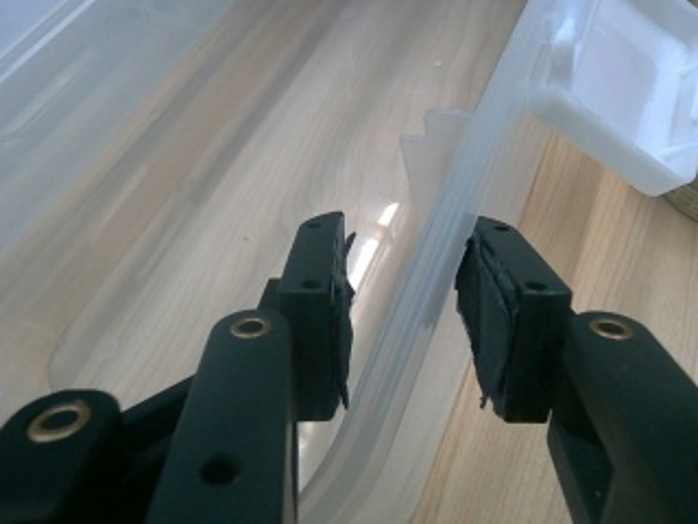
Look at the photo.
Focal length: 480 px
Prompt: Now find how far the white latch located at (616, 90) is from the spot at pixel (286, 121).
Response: 18.0 centimeters

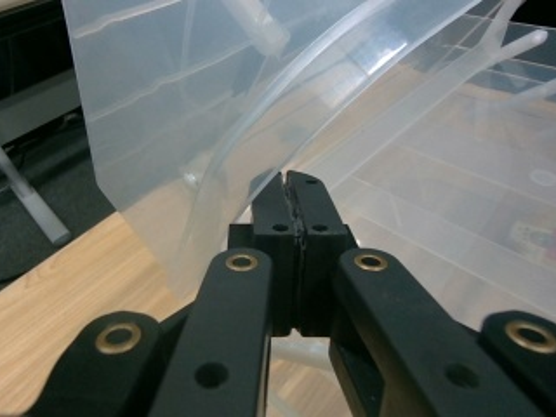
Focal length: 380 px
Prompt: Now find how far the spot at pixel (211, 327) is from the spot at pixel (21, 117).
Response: 165.4 centimeters

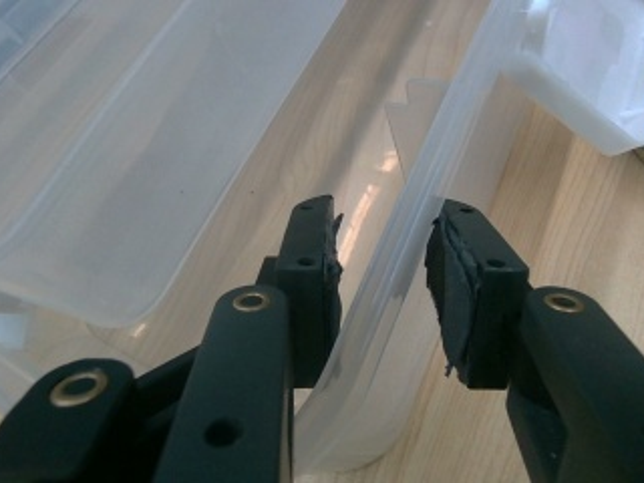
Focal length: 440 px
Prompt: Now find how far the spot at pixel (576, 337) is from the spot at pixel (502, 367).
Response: 2.0 centimeters

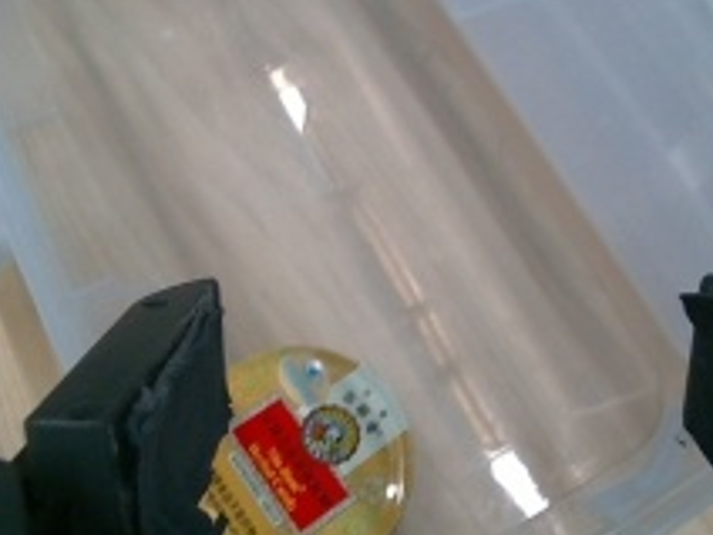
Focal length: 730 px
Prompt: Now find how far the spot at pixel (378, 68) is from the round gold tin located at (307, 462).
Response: 17.7 centimeters

